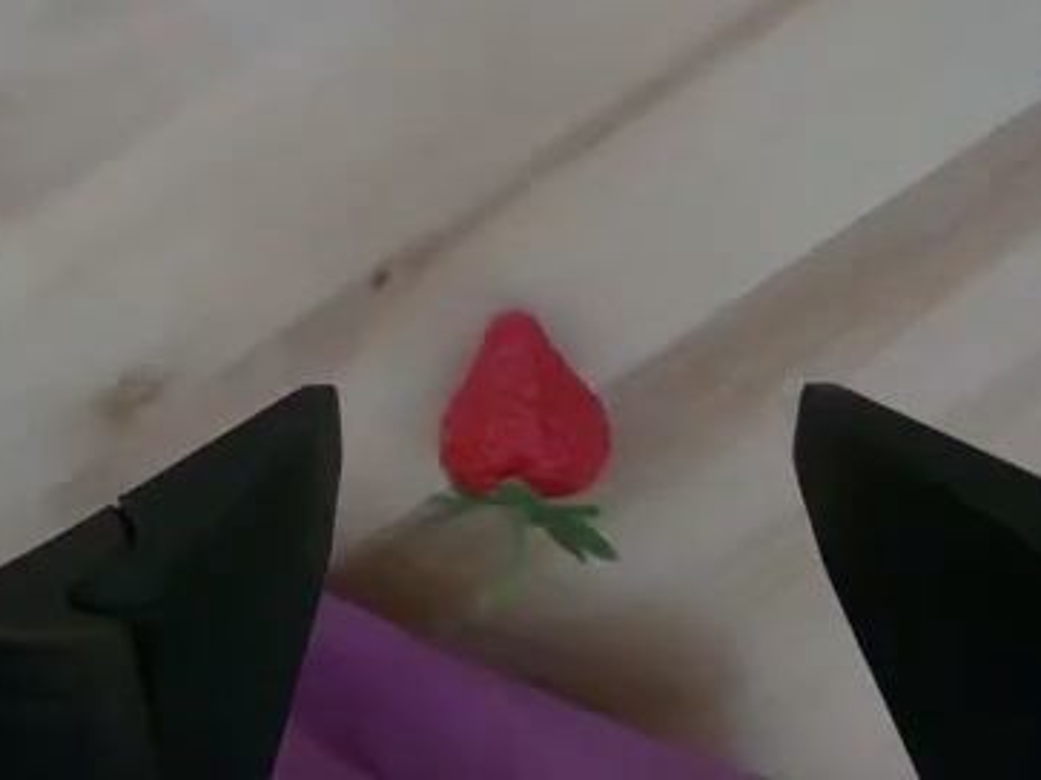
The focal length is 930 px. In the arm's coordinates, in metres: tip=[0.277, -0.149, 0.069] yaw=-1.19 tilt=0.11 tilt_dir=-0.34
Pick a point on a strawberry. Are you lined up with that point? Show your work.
Strawberry: pixel (523, 414)
Where the gripper would land: (516, 267)
Error right in the picture: about -0.001 m
Error up in the picture: about -0.020 m
Picture right, in the arm's axes = (cos(yaw), sin(yaw)) = (cos(-1.19), sin(-1.19)) = (0.372, -0.928)
Picture up, in the arm's axes = (-sin(yaw), cos(yaw)) = (0.928, 0.372)
Move = error right * picture right + error up * picture up = -0.001 * (0.372, -0.928) + (-0.020) * (0.928, 0.372) = (-0.019, -0.007) m
Goal = tip + move = (0.277, -0.149) + (-0.019, -0.007) = (0.258, -0.156) m
Distance to move = sqrt((-0.019)^2 + (-0.007)^2) = 0.02025 m
Lined up (within 0.02 m)? 0.02025 >= 0.02, so no
